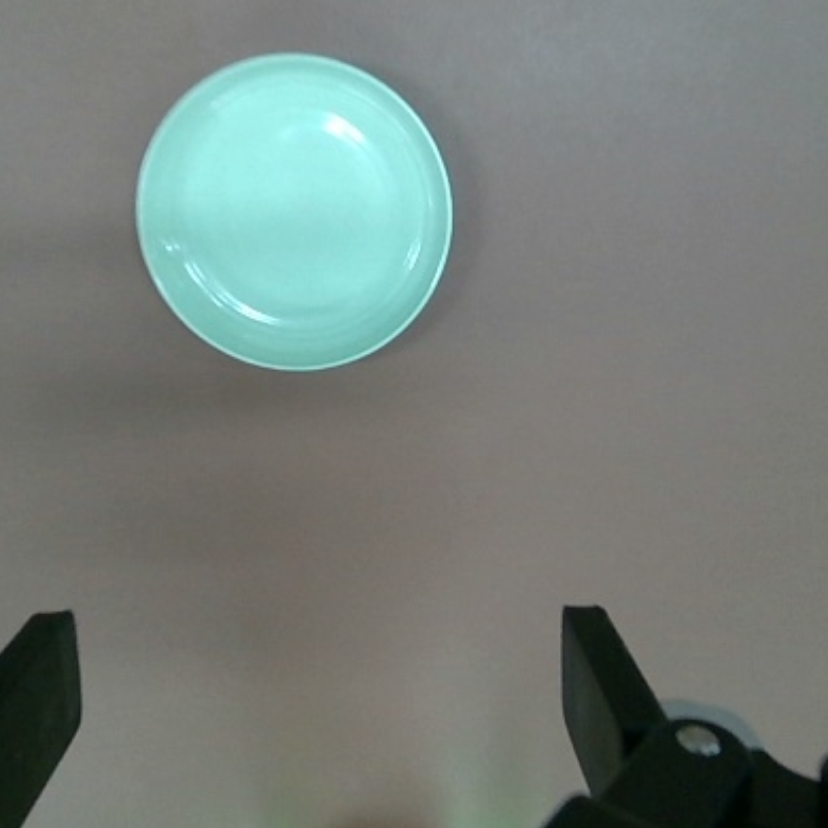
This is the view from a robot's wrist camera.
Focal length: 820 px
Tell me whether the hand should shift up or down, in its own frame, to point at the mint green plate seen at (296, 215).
up

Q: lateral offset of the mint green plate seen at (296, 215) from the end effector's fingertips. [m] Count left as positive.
+0.036

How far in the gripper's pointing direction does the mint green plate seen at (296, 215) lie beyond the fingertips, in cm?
38.6

